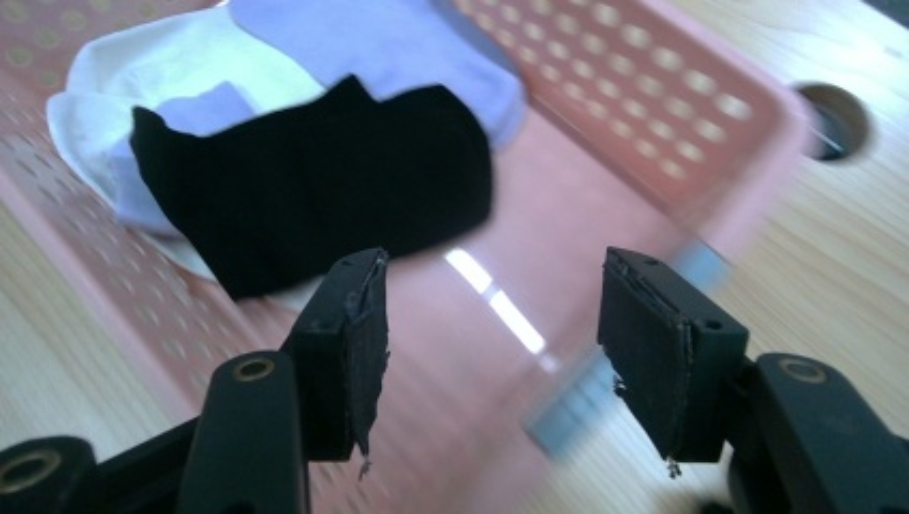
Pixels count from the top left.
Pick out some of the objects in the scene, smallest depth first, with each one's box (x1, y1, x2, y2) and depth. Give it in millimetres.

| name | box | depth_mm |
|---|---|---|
| black sock | [131, 79, 491, 300] | 208 |
| pink plastic basket | [0, 0, 808, 512] | 210 |
| purple sock | [109, 84, 255, 236] | 240 |
| purple sock | [227, 0, 525, 148] | 252 |

